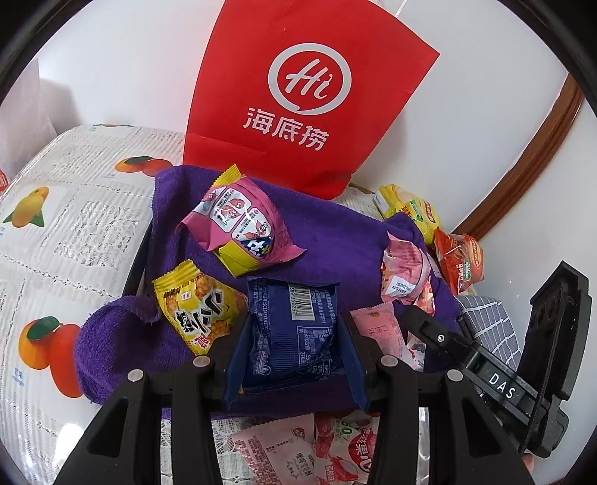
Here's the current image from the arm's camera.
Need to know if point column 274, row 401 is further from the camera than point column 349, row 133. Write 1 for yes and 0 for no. 0
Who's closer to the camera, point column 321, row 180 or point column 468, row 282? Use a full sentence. In the comparison between point column 321, row 180 and point column 468, row 282, the closer to the camera is point column 321, row 180.
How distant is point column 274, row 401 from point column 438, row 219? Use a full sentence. Measured in 3D, the distance from point column 438, row 219 to point column 274, row 401 is 460 mm.
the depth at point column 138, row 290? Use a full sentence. Point column 138, row 290 is at a depth of 128 mm.
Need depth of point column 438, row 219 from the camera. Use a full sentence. Looking through the camera, point column 438, row 219 is about 406 mm away.
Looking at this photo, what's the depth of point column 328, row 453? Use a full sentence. The camera is separated from point column 328, row 453 by 109 mm.
